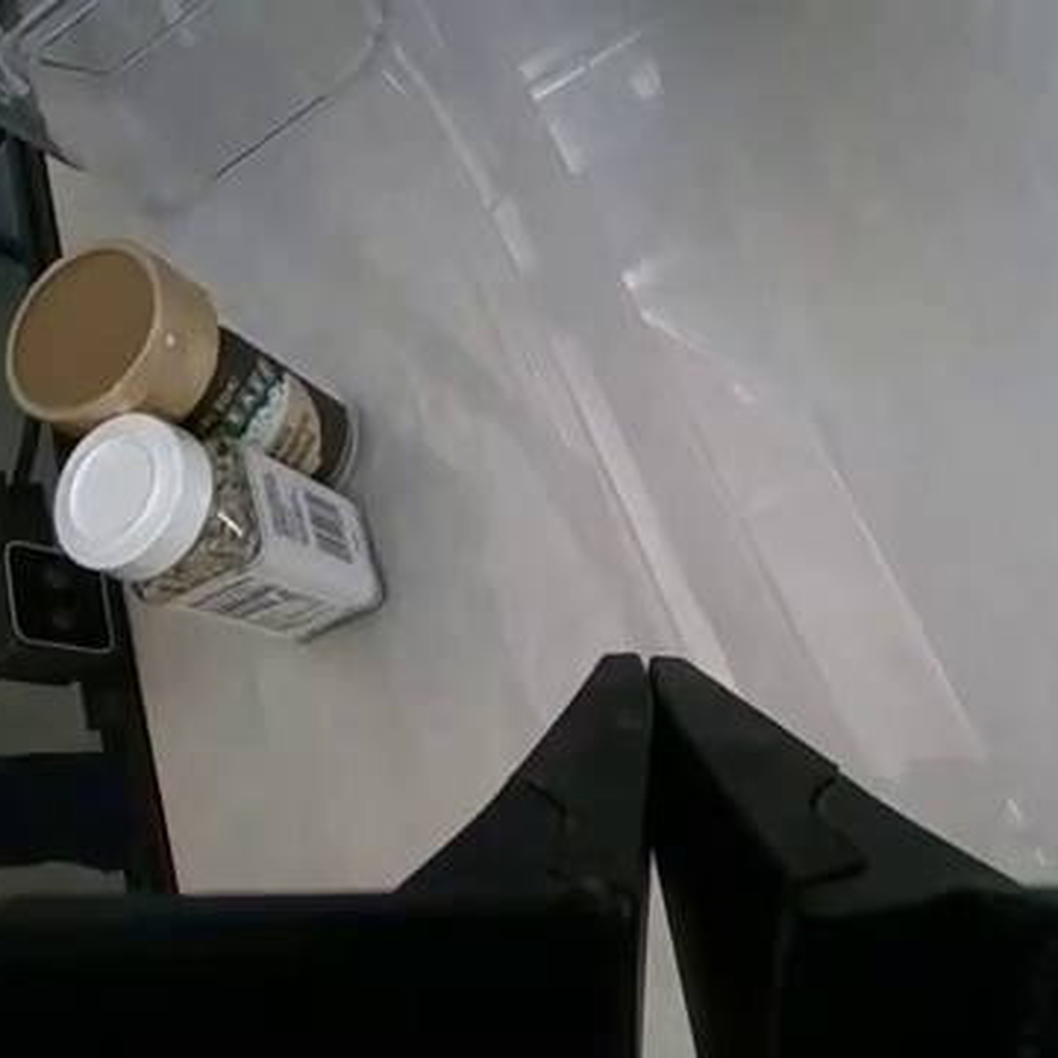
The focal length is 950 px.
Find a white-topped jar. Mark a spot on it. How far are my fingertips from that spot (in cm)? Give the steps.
Where the fingertips would meet: at (647, 695), depth: about 10.9 cm
White-topped jar: at (198, 518), depth: about 25.8 cm
Ahead = object depth - fingertip depth = 25.8 - 10.9 = 14.9 cm
Right of the fingertips: about -10.8 cm
Down from the fingertips: about -2.2 cm
Distance = sqrt(ahead^2 + right^2 + down^2) = sqrt(14.9^2 + (-10.8)^2 + (-2.2)^2) = 18.5 cm
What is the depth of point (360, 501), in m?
0.36
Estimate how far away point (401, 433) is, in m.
0.36
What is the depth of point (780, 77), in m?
0.34
